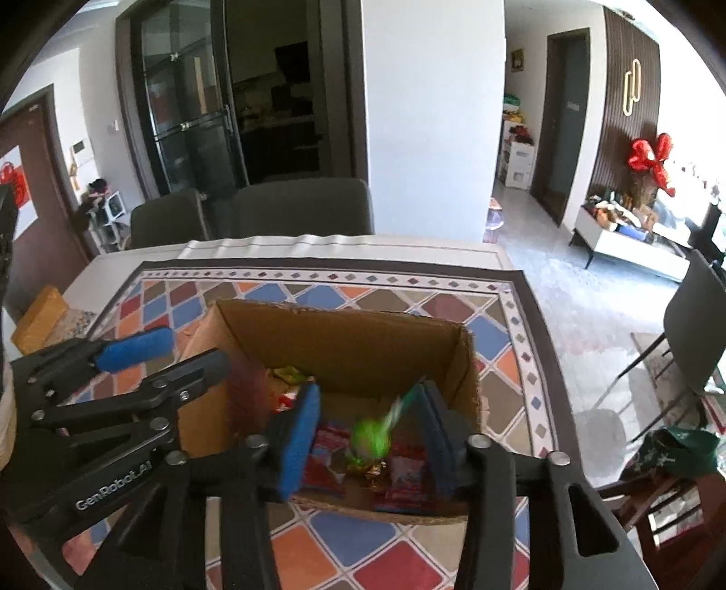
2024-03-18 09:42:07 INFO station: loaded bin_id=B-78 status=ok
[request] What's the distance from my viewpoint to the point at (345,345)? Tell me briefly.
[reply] I'd estimate 25.2 cm.
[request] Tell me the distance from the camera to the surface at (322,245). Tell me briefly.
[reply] Roughly 58.8 cm.
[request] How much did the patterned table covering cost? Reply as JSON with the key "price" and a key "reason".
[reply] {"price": null, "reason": "The photo can't show what the table covering cost."}
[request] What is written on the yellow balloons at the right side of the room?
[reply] The balloons there are red, not yellow.
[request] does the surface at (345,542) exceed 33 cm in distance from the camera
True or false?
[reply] False
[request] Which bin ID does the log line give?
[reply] The log line gives the bin ID B-78.
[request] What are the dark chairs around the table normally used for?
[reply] They are normally used for sitting on.
